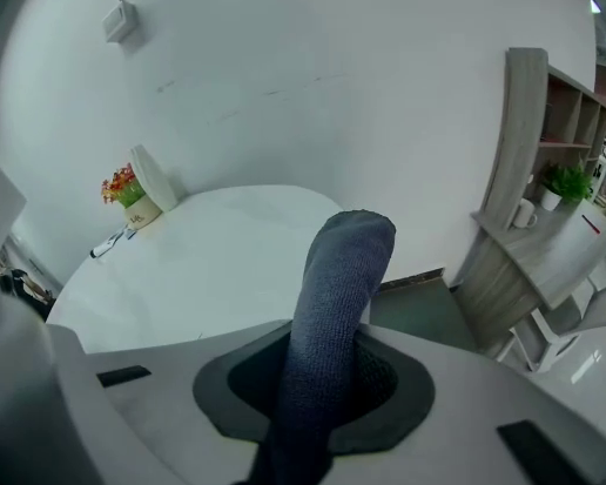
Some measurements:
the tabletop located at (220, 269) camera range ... 22 cm
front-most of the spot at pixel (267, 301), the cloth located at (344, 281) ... The cloth located at (344, 281)
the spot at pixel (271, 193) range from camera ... 35 cm
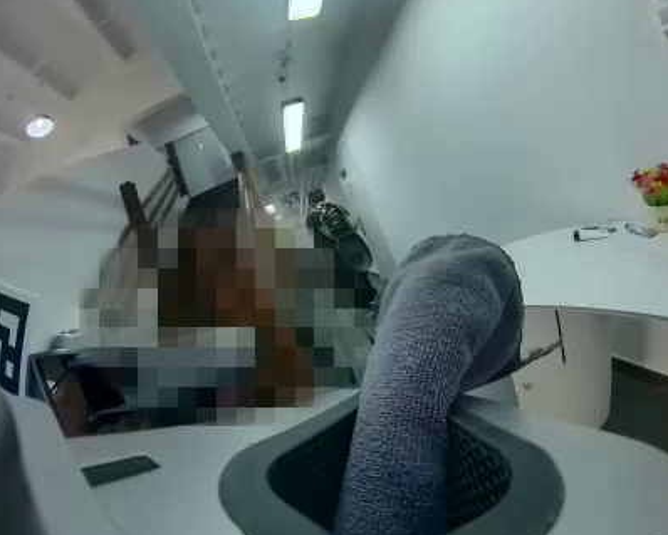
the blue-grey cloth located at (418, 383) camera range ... 8 cm
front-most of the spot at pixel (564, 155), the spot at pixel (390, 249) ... The spot at pixel (564, 155)
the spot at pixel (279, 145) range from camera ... 350 cm
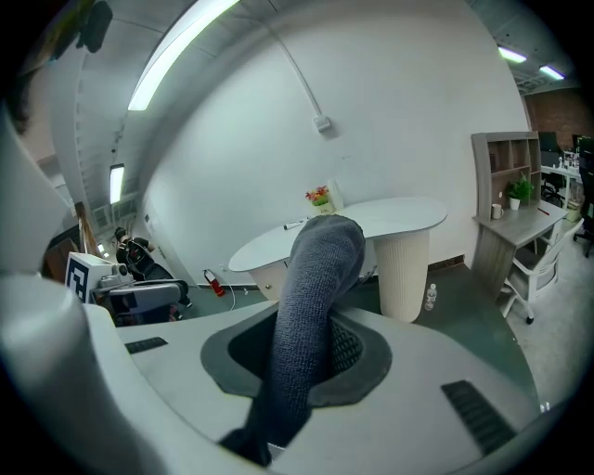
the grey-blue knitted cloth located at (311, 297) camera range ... 8 cm
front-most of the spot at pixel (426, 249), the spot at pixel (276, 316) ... The spot at pixel (276, 316)
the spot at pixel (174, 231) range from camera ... 192 cm
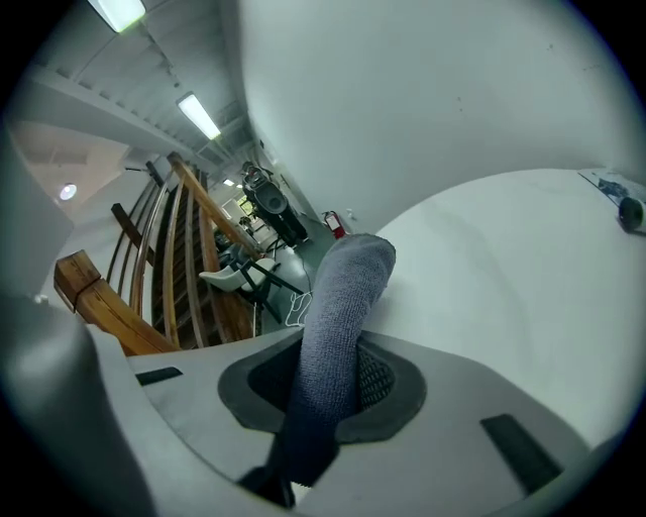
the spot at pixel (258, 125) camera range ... 163 cm
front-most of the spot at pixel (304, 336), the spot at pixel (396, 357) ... The spot at pixel (396, 357)
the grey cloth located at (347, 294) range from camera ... 9 cm
